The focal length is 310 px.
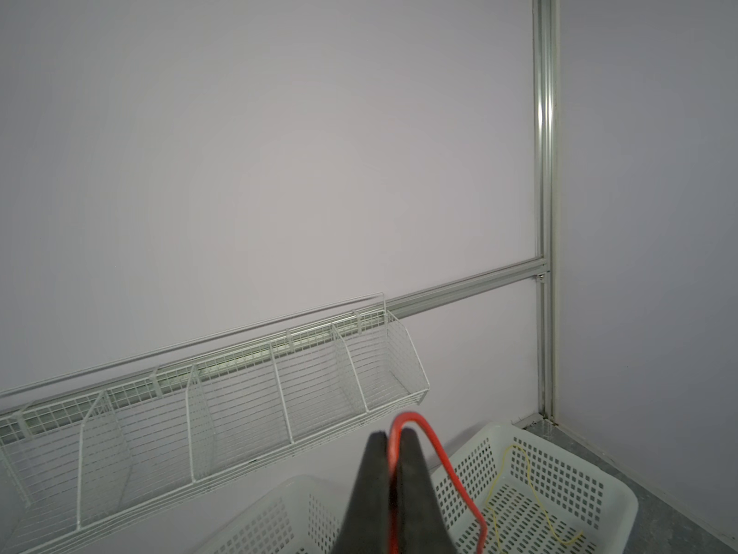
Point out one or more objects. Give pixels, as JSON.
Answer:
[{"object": "hanging red cable", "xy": [449, 469]}]

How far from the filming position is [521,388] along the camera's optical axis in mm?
818

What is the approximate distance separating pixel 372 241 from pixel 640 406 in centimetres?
64.9

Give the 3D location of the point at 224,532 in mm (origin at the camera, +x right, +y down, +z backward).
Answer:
(-241, 401, -541)

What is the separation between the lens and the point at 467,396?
2.468ft

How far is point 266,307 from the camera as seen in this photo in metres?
0.538

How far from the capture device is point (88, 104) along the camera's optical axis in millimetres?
413

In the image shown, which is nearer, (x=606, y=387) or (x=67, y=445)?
(x=67, y=445)

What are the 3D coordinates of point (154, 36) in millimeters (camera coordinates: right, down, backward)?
(-284, -298, -424)

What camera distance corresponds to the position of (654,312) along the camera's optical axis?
56.7 cm

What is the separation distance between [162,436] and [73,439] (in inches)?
4.20

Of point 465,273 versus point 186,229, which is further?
point 465,273

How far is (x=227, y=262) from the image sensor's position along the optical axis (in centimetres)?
50.4

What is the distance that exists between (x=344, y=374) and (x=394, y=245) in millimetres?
247

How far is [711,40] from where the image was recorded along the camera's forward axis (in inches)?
16.76

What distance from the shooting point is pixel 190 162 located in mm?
463

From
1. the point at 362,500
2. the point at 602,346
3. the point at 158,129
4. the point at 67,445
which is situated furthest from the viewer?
the point at 602,346

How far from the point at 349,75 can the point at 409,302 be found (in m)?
0.397
